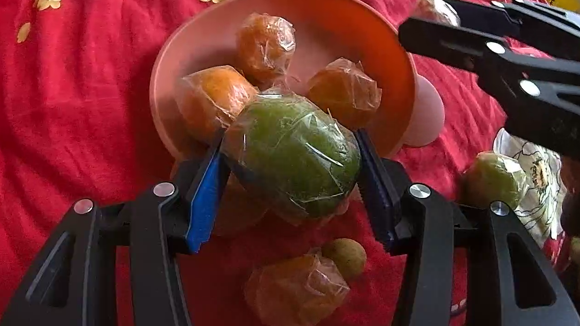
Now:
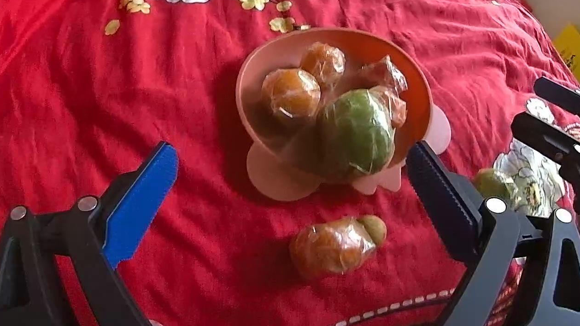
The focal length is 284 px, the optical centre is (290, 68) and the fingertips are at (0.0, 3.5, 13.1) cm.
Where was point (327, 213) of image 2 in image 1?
[287, 243]
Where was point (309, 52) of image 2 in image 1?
[244, 31]
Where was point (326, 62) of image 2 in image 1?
[269, 41]
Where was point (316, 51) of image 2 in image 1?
[253, 28]
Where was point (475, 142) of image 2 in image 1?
[471, 118]
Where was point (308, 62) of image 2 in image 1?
[245, 45]
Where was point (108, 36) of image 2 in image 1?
[20, 44]
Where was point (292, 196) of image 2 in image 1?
[234, 230]
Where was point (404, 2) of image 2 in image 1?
out of view
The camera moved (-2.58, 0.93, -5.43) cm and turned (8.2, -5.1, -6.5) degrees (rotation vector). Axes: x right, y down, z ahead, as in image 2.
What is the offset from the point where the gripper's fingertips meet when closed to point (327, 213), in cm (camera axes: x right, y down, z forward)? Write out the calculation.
Same point in image 1: (287, 243)
Lens distortion: large, but it mostly cancels out here
With the camera's turn undone = (287, 243) rotated by (-8.2, 5.1, 6.5) degrees = (289, 305)
Disparity in y = 305 - 213 = 92 px
Pixels from centre = 305 - 68 = 237 px
Depth = (focal length × move down - pixels from centre × move ahead) / disparity = (284 × 0.93 - 237 × (-5.43)) / 92 = (264.12 - (-1286.91)) / 92 = 1551.03 / 92 = 16.9 cm
Right of the camera ≈ 2.4 cm
Down from the camera ≈ 9.6 cm
From the fingertips = (right, down, depth) - fingertips = (2.4, 9.6, 16.9) - (0.0, 3.5, 13.1) = (2.4, 6.1, 3.8) cm
If I closed now, would that point be between the fingertips? no
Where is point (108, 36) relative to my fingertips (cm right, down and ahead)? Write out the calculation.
Same point in image 1: (20, 44)
Lens distortion: too large to triangulate
Depth ≈ 21.1 cm
Right of the camera ≈ -16.0 cm
Down from the camera ≈ -2.8 cm
From the fingertips = (right, down, depth) - fingertips = (-16.0, -2.8, 21.1) - (0.0, 3.5, 13.1) = (-16.0, -6.3, 8.0) cm
If I closed now, would that point be between the fingertips? no
